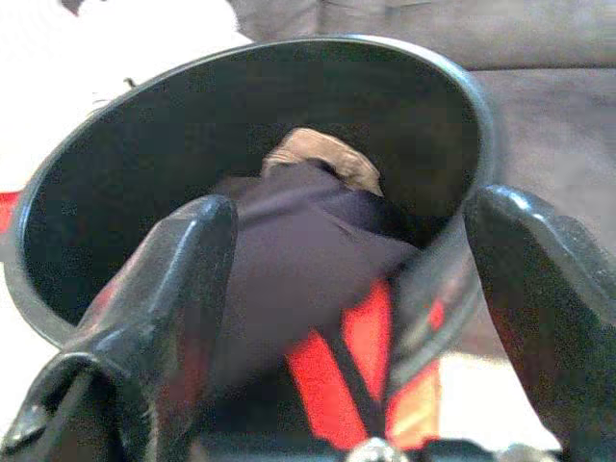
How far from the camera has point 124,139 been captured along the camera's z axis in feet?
1.05

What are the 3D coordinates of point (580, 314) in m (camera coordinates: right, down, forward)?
(0.043, 0.014, 0.061)

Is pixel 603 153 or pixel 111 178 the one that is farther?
pixel 603 153

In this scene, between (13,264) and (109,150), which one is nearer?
(13,264)

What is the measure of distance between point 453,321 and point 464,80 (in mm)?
159

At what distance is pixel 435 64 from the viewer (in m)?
0.26

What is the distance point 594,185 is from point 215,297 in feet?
2.09

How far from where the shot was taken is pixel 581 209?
1.733ft

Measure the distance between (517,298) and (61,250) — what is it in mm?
266

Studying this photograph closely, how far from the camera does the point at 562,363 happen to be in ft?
0.22

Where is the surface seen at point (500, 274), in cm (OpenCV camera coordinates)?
(4.2, 1.0, 8.5)

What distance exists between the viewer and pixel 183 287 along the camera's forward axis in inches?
2.49

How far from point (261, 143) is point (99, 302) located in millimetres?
350

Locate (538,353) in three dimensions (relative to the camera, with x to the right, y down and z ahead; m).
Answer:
(0.043, 0.024, 0.073)

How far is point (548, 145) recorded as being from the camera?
0.61 m

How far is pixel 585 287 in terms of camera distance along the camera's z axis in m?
0.06

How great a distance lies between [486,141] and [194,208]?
0.16m

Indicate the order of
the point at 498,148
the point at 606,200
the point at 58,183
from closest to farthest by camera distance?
the point at 498,148, the point at 58,183, the point at 606,200

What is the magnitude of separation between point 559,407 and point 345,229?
133mm

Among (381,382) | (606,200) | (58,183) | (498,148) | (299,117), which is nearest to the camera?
(381,382)

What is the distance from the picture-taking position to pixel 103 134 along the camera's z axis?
30.5 cm

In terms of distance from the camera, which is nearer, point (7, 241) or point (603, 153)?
point (7, 241)

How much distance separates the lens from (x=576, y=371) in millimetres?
63
